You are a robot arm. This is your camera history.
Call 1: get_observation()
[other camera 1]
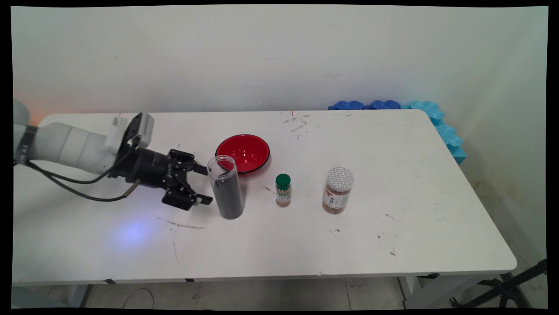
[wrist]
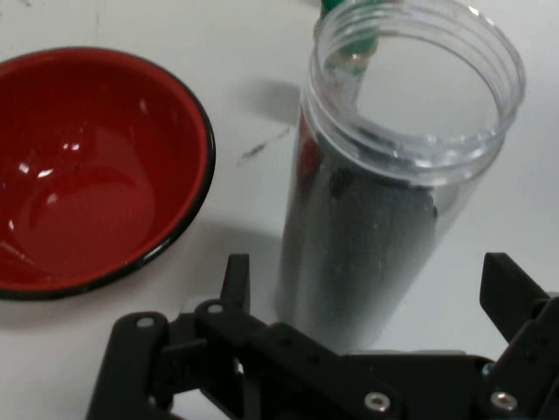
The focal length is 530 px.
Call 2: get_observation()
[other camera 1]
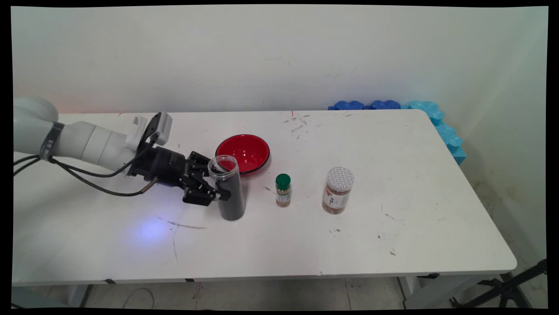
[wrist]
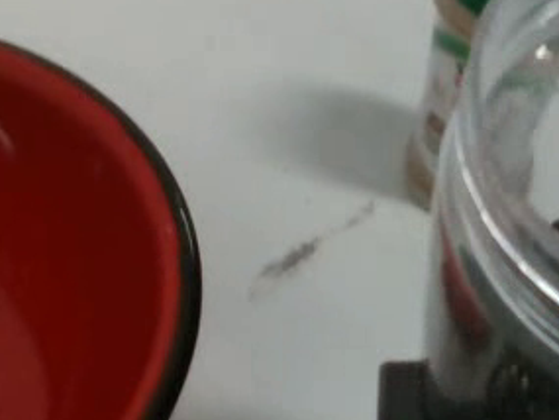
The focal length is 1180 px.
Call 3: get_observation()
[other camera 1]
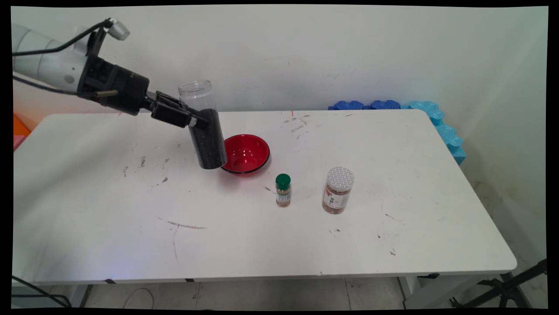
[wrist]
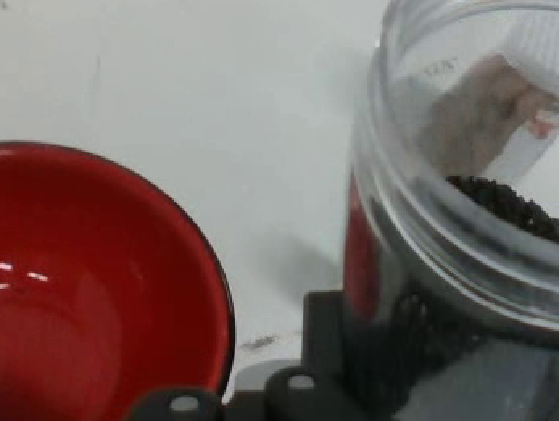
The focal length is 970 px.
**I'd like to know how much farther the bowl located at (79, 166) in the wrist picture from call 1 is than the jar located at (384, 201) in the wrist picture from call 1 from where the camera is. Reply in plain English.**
It's 16.9 cm farther away.

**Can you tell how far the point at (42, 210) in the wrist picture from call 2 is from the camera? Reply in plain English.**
Close to 30.1 cm.

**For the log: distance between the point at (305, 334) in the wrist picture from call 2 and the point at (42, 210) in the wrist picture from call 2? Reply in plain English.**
Looks like 7.5 cm.

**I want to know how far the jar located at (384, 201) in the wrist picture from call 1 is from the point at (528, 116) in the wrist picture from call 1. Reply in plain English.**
Somewhere around 27.5 cm.

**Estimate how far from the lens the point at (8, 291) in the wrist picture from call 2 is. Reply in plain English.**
Roughly 31.1 cm.

